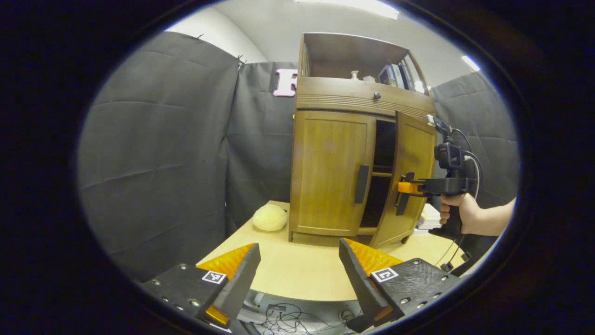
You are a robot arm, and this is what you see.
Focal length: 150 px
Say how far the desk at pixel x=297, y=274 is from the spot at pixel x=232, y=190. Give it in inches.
39.1 in
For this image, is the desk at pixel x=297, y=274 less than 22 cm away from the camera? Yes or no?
no
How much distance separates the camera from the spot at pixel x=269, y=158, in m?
1.157 m
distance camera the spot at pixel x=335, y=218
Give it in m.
0.563 m
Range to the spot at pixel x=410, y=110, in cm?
43.1 cm
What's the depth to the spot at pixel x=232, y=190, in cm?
119.5 cm
